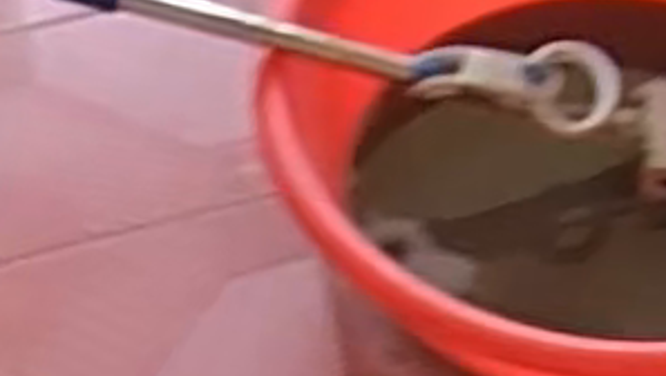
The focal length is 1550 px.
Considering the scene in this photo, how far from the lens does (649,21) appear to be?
4.945 ft

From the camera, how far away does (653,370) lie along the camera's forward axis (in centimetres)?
107.3

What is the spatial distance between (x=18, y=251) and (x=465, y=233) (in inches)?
16.21

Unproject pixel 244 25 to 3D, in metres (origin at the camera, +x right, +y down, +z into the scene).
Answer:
(-0.073, -0.134, 1.283)

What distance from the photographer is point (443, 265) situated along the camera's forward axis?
130.7cm

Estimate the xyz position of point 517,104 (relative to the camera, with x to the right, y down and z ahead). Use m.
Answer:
(0.155, -0.071, 1.301)

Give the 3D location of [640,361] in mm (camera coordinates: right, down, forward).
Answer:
(213, 120, 1074)

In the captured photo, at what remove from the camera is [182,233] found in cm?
142.8

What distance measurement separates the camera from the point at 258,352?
132.6 cm

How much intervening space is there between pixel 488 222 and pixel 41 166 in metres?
0.42

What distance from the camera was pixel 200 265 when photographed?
1.40 m

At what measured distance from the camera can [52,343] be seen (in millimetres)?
1353

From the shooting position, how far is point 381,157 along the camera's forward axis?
1.48 meters

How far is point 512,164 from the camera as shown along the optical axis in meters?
1.46
